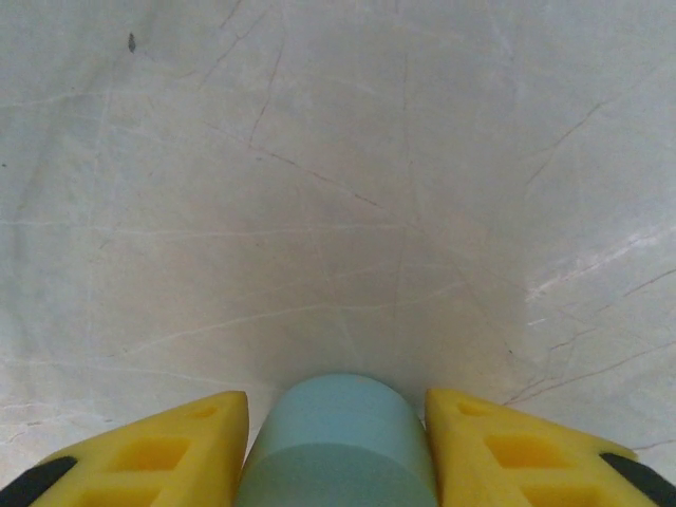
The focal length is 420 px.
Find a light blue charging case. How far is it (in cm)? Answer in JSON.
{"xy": [338, 445], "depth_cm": 6.9}
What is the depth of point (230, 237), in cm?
8.7
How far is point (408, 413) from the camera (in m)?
0.085
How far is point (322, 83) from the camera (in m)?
0.073
